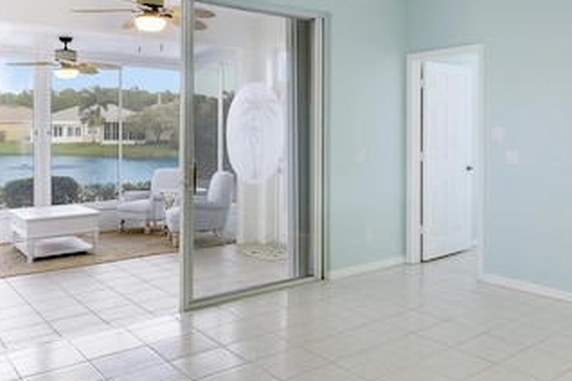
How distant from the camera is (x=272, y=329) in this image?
3944 millimetres

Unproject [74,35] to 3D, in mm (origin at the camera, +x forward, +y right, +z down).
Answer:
(7355, -2564, -1967)

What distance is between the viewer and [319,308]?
4338 millimetres

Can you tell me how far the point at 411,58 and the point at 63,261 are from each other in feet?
13.8

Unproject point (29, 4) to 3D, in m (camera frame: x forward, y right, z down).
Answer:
(6.45, -2.71, -2.04)

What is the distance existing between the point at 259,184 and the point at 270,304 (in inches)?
39.9

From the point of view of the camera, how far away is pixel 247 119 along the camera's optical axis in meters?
4.75

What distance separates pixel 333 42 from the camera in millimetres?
4935

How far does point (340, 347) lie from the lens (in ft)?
11.6

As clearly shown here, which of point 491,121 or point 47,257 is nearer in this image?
point 491,121

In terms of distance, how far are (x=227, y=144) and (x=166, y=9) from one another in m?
1.71

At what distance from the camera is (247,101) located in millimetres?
4729

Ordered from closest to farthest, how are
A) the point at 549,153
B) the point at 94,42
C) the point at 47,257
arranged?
the point at 549,153 < the point at 47,257 < the point at 94,42

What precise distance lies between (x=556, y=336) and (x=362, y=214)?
7.28 feet

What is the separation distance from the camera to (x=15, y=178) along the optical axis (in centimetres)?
795

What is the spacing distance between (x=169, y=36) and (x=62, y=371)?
5.10m

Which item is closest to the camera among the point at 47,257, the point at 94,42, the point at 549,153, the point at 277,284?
the point at 549,153

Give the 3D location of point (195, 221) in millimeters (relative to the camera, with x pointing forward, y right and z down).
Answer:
(4470, -658, 226)

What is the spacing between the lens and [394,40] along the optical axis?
533 cm

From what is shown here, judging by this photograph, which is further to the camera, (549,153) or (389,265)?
(389,265)

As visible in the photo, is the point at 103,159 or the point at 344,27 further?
the point at 103,159

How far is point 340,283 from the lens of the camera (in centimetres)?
501

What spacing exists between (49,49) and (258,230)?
4.60 metres
